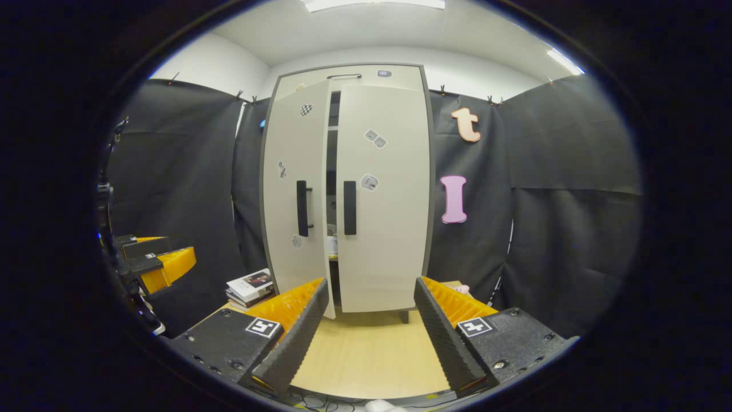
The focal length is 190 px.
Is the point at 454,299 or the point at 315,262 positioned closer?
the point at 454,299

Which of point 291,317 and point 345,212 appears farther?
point 345,212

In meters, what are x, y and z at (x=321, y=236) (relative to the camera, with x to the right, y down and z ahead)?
(-0.103, 0.066, 0.400)

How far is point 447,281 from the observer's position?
1035 millimetres

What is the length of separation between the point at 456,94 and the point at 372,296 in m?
1.379

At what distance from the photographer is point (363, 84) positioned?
1.453ft

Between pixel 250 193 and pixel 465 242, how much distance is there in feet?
4.491

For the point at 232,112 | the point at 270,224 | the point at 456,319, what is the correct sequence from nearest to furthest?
the point at 456,319
the point at 270,224
the point at 232,112

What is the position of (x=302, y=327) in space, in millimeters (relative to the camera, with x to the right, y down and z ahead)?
(-37, 77, 79)

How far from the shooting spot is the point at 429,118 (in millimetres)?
435

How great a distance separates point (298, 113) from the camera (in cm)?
39.5

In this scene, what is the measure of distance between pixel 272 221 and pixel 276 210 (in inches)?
1.75

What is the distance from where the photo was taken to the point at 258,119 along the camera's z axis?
89.5 cm

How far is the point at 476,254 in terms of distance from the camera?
99.9 centimetres

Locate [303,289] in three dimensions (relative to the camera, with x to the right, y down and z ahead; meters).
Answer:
(-0.050, 0.070, 0.124)

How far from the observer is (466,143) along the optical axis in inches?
36.45

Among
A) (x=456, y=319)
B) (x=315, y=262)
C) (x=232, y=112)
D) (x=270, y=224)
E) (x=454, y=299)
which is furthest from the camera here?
(x=232, y=112)

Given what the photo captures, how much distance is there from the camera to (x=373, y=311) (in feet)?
1.636

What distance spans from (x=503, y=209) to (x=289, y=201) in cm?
118.7

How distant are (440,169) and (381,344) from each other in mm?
1009

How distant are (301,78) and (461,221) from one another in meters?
1.134

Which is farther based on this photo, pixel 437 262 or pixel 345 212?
pixel 437 262

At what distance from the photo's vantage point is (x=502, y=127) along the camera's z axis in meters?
0.849
